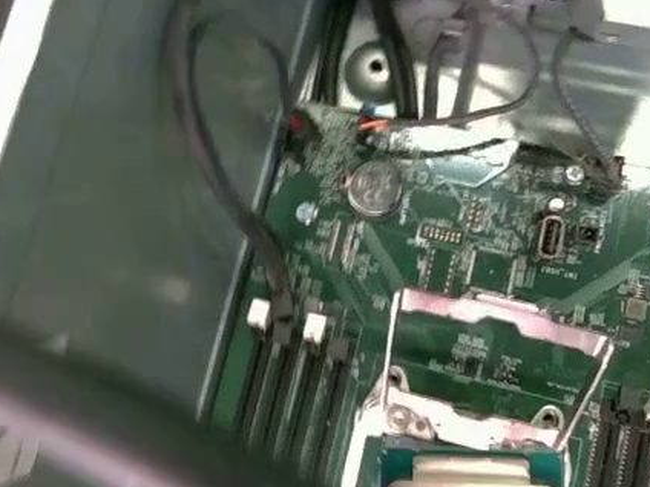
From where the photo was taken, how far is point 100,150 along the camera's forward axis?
0.13m

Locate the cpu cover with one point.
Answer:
(502, 317)

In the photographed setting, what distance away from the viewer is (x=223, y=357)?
0.761 ft

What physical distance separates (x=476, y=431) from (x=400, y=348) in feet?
0.12

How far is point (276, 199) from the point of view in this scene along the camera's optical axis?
0.24 metres

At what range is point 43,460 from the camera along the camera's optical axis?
138 millimetres

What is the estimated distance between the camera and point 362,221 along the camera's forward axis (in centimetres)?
22.8

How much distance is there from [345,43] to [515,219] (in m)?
0.10

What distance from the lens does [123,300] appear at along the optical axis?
0.15 m

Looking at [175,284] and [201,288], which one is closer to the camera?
[175,284]

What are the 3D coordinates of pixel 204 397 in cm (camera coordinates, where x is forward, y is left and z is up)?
(22.4, 4.3, -5.5)

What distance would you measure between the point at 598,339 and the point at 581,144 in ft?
0.31

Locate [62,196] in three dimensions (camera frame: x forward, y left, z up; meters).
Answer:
(0.122, 0.052, 0.009)

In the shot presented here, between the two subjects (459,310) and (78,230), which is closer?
(78,230)

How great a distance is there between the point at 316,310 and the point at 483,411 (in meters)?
0.07

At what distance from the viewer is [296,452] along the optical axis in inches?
8.67

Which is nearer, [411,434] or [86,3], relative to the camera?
[86,3]

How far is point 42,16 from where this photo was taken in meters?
0.09
